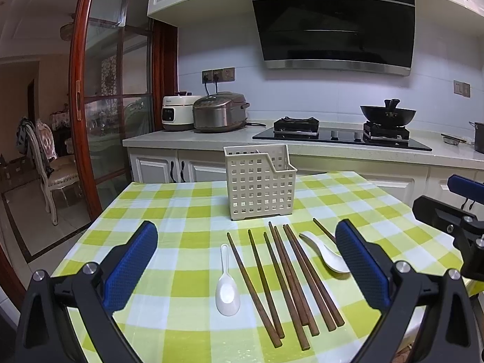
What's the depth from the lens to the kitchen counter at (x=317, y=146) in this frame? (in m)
That's 0.747 meters.
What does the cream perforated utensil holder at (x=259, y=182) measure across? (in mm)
That'd be about 146 millimeters.
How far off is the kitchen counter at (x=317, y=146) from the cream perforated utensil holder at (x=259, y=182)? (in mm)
Around 397 millimeters.
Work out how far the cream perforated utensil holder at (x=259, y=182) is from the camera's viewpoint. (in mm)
439 millimeters, roughly.
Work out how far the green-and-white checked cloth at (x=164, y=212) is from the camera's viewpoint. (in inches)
The depth is 19.3 inches.
